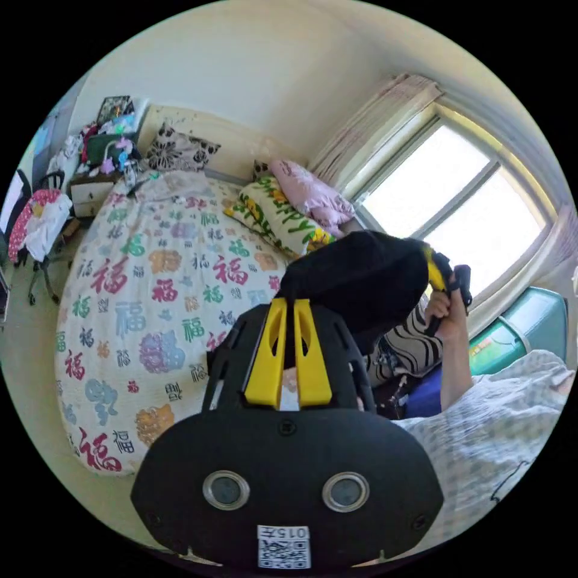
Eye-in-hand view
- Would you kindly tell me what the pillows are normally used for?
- They are normally used to support the head while resting or sleeping.
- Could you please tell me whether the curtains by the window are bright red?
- No, they are a pale, light colour.
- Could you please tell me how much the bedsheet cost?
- Sorry, the photo can't show that.
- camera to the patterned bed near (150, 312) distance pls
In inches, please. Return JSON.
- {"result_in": 19.1}
